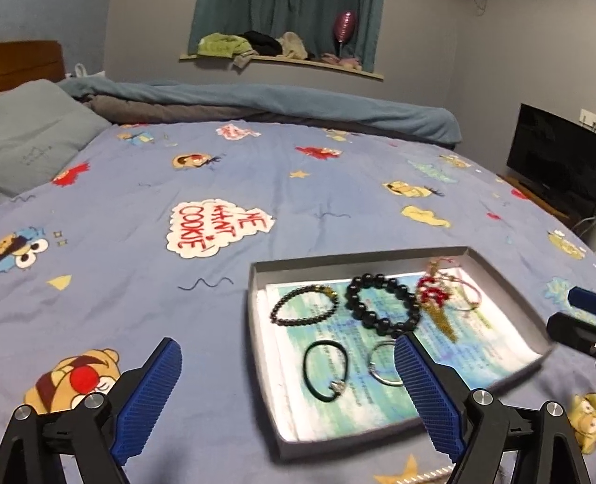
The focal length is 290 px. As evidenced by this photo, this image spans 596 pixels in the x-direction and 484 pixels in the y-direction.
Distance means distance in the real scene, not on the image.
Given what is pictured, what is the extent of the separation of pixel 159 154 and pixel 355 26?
8.075 ft

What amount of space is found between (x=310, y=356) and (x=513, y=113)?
2.15 metres

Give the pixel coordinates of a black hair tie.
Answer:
(339, 386)

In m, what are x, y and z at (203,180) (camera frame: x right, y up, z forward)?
(-0.179, 0.120, 0.525)

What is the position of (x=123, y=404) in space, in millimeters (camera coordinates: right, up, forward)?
(-50, -46, 62)

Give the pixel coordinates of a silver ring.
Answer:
(372, 364)

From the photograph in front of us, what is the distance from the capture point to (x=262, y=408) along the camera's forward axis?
0.602 ft

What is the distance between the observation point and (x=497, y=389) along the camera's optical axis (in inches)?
7.10

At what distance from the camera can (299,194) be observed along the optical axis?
1.688ft

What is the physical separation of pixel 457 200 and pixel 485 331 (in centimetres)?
43.5

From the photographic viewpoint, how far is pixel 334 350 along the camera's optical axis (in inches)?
9.37

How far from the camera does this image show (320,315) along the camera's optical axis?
270 mm

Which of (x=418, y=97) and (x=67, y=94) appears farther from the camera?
(x=418, y=97)

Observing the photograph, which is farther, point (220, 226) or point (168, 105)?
point (168, 105)

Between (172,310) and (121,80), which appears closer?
(172,310)

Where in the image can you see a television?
(562, 162)

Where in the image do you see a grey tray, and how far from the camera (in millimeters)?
[254, 308], 249 millimeters

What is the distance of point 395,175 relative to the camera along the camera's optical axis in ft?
2.24

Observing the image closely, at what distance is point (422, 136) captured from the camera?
1.16 meters

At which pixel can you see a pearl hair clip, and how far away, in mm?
(421, 477), 137 mm

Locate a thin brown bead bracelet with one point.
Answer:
(303,322)

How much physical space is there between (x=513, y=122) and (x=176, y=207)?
2109mm

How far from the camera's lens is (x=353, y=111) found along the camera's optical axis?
1118 mm
